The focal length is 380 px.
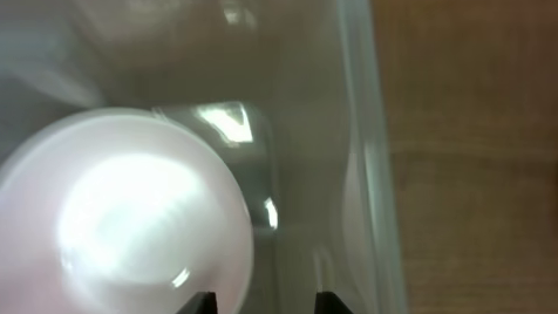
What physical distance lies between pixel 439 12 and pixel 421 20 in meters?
0.013

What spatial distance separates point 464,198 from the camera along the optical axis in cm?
22.7

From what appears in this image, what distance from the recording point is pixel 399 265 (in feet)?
0.712

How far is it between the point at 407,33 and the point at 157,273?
202mm

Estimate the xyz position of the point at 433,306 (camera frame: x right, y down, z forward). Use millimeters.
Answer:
(87, 84, 214)

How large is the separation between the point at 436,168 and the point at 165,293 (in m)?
0.167

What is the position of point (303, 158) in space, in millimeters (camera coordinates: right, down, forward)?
(14, 1, 224)

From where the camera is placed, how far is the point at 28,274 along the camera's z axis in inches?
6.10

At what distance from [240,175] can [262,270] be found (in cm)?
5.5

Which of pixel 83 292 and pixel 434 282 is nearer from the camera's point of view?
pixel 83 292

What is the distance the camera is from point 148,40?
0.230 meters

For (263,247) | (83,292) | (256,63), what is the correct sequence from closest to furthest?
1. (83,292)
2. (263,247)
3. (256,63)

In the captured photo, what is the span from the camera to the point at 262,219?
21.5cm

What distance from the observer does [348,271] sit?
21.5 cm

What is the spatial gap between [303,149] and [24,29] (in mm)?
184

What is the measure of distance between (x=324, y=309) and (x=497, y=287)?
184mm

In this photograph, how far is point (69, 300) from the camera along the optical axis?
0.159 meters

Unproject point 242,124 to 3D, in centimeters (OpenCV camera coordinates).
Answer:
(-2.2, -1.9, 22.4)

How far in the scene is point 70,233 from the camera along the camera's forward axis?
0.161 m

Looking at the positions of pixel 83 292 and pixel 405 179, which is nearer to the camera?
pixel 83 292

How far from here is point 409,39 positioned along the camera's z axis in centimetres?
24.4

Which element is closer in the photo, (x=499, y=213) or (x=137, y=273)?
(x=137, y=273)

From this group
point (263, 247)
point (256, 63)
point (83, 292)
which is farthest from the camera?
point (256, 63)
